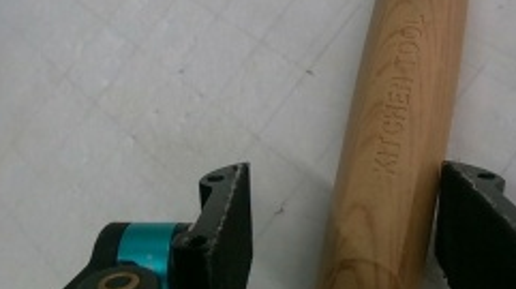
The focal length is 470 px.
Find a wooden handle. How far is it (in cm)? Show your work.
Pixel: (397, 133)
Edge pixels: (350, 117), (446, 135)
Size in the image = √((446 − 350)² + (135 − 117)²) = 98 px
True size ≈ 2.3 cm
Depth = focal length × true size / size in the image = 470 × 2.3 / 98 = 11.0 cm
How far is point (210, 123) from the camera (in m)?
0.139
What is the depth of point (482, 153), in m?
0.111
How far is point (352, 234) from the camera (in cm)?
9.9
